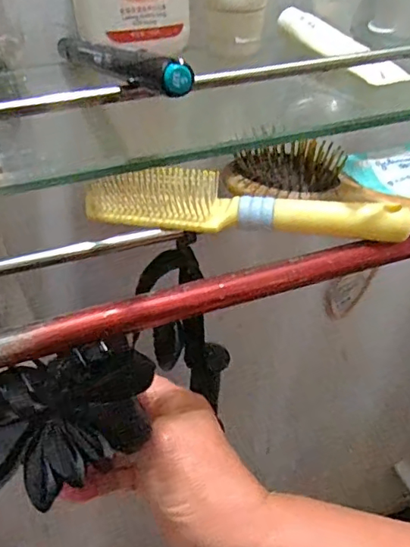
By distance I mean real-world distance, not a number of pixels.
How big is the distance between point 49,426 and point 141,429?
53 millimetres

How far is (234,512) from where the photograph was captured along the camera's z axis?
28.8 centimetres

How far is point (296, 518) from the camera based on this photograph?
28.7 centimetres

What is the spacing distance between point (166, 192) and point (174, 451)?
15.8 cm

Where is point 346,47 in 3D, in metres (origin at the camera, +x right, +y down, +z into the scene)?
(0.077, -0.122, 0.281)

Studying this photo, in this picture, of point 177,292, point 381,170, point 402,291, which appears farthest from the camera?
point 402,291

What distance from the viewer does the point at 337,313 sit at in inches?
21.40

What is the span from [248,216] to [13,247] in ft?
0.529

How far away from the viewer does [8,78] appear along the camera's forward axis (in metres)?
0.286

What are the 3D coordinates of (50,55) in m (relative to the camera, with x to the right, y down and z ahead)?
(-0.086, -0.121, 0.291)

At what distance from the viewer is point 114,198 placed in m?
0.327

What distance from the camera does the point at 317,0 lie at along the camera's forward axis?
0.303 metres

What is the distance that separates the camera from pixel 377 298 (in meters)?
0.614

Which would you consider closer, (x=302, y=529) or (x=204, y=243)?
(x=302, y=529)

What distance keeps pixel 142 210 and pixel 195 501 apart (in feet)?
0.575

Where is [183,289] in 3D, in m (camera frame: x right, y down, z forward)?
(-0.012, 0.009, 0.277)

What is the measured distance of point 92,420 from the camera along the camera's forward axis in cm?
28.9

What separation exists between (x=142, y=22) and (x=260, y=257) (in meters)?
0.226

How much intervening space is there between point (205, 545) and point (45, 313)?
0.657 feet

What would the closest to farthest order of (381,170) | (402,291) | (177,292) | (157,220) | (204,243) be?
(177,292) → (157,220) → (381,170) → (204,243) → (402,291)

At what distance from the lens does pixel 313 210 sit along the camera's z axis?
0.303 metres

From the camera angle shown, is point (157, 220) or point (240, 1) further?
point (157, 220)

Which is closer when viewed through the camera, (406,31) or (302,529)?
(302,529)
